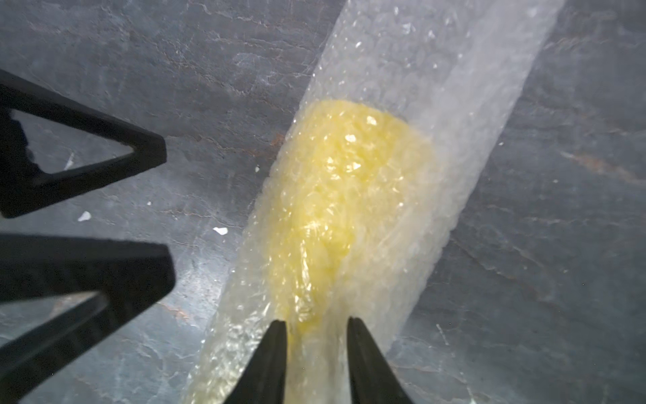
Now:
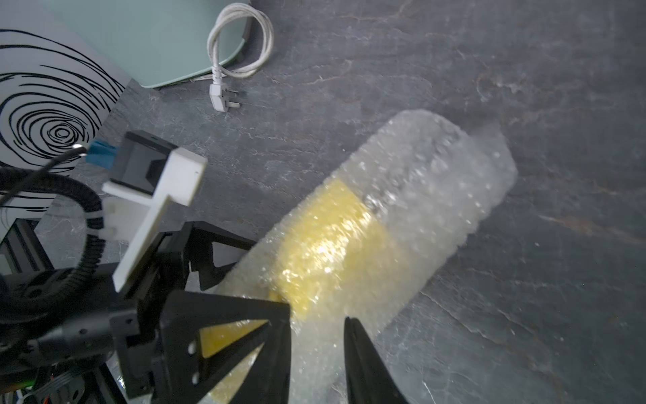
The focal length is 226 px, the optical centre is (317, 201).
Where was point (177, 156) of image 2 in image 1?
moved
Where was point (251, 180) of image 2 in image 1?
[212, 79]
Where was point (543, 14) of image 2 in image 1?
out of view
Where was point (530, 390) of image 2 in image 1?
[534, 318]
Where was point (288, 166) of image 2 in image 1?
[271, 65]
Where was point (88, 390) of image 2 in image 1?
out of view
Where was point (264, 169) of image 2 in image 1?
[232, 65]
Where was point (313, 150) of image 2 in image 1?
[309, 47]
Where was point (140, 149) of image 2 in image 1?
moved
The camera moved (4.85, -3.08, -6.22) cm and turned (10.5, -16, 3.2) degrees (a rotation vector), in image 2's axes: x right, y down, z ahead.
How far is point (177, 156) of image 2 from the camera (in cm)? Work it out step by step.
Match in image 1: it moved, so can't triangulate
Depth by eye ≈ 13.9 cm
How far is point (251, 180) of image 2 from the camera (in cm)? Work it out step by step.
Match in image 1: (212, 79)
Lens distortion: small, but non-square pixels can throw off triangulation
Depth by eye ≈ 29.0 cm
